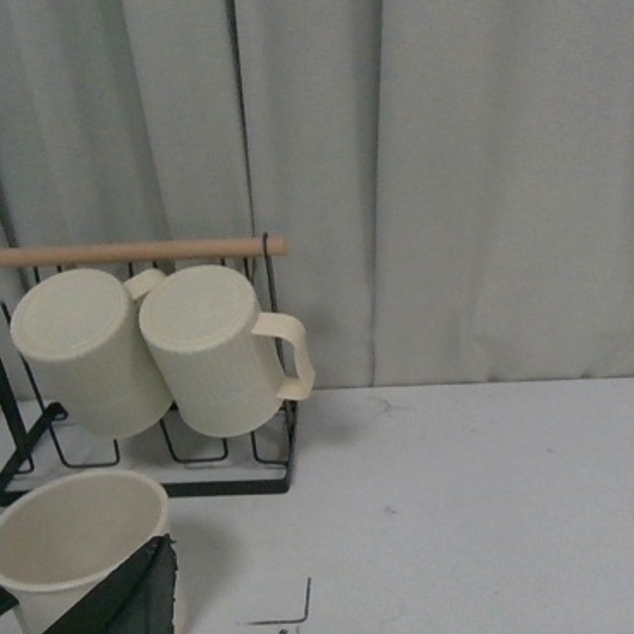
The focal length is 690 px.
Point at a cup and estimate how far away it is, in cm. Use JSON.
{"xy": [74, 325], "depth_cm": 41.5}
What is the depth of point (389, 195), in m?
0.52
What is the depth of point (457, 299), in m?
0.58
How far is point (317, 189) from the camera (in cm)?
52.0
